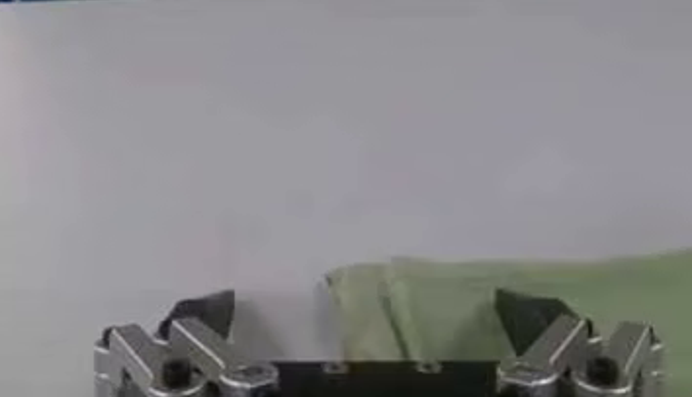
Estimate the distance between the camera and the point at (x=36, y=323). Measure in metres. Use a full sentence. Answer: In camera coordinates, the point at (x=36, y=323) has a depth of 0.225m.
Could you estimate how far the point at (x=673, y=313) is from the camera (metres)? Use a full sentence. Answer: The camera's distance to the point at (x=673, y=313) comes out to 0.225m.
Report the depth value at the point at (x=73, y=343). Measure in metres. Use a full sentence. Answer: Looking through the camera, the point at (x=73, y=343) is about 0.220m away.
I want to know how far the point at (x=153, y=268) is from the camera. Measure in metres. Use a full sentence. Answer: Relative to the camera, the point at (x=153, y=268) sits at a depth of 0.243m.
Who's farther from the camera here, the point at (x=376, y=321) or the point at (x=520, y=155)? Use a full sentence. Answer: Depth comparison of the point at (x=376, y=321) and the point at (x=520, y=155): the farther is the point at (x=520, y=155).
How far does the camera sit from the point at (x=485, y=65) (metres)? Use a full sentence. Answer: The point at (x=485, y=65) lies at roughly 0.349m from the camera.
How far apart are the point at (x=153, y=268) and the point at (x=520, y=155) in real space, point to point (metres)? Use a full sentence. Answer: The straight-line distance between the point at (x=153, y=268) and the point at (x=520, y=155) is 0.166m.
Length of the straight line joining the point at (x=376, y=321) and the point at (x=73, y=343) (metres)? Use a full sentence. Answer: Taking depth into account, the point at (x=376, y=321) and the point at (x=73, y=343) are 0.103m apart.
